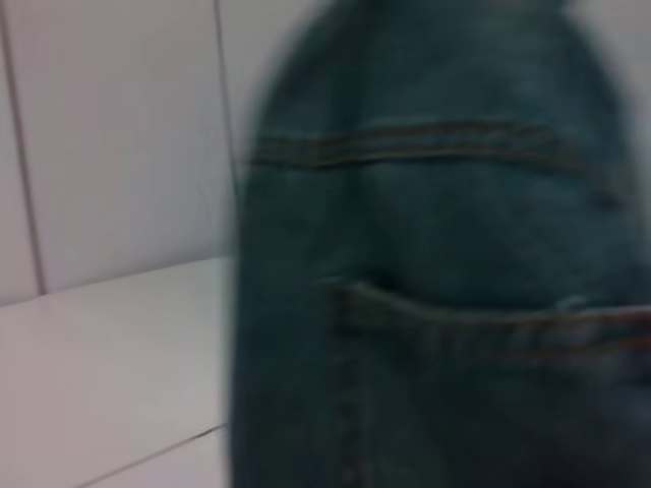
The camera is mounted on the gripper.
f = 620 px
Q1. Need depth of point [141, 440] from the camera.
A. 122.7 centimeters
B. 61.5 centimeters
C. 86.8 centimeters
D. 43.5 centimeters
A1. D

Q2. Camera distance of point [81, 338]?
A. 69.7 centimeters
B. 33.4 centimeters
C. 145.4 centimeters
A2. A

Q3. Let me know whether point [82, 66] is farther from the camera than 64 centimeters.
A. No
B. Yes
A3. B

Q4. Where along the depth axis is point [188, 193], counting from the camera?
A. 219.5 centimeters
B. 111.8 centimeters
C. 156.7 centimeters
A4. B

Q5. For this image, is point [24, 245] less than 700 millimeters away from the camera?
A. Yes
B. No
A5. B

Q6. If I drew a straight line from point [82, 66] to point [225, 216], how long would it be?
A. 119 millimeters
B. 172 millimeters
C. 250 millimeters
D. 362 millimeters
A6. D

